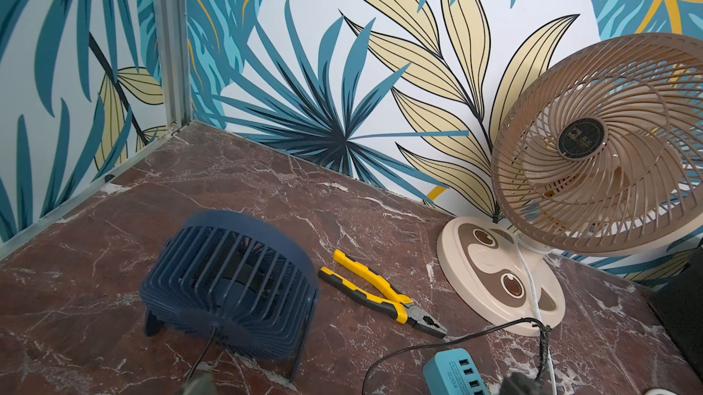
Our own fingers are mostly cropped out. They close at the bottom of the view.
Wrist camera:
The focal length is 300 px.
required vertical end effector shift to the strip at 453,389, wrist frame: down 20cm
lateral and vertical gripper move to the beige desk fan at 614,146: right 28cm, up 1cm
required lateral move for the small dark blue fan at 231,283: left
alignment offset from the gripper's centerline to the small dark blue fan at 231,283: left 9cm, down 4cm
